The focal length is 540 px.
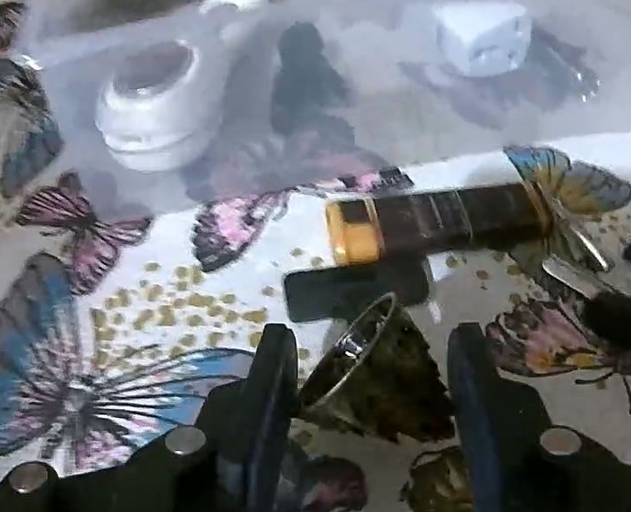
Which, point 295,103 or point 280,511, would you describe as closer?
point 280,511

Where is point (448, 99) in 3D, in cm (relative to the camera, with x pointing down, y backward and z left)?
(-5.3, -17.4, -4.5)

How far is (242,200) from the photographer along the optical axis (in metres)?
0.19

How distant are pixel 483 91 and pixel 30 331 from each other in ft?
0.56

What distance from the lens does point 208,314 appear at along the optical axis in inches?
6.37

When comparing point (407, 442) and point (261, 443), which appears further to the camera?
point (407, 442)

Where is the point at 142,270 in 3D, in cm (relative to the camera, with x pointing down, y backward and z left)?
(0.5, -16.8, 5.6)

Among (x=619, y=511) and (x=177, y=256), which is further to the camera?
(x=177, y=256)

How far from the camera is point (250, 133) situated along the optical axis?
0.538ft

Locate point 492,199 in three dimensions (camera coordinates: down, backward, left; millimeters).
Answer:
(-20, -182, -62)

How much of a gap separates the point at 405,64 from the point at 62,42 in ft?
0.33

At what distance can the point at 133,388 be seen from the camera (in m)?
0.15

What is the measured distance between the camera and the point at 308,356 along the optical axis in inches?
6.08

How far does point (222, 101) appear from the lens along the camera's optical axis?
150 mm

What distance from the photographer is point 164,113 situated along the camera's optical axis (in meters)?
0.15

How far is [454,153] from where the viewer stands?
199 mm

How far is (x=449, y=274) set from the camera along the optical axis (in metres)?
0.17

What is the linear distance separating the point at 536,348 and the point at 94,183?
150 millimetres

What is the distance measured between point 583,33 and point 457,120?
5.6 cm

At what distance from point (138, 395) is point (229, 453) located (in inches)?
2.99

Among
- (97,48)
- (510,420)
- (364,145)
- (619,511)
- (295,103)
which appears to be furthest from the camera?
(364,145)

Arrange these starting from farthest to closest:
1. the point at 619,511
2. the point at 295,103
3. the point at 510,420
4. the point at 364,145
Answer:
the point at 364,145 → the point at 295,103 → the point at 510,420 → the point at 619,511

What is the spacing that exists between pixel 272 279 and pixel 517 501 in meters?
0.11
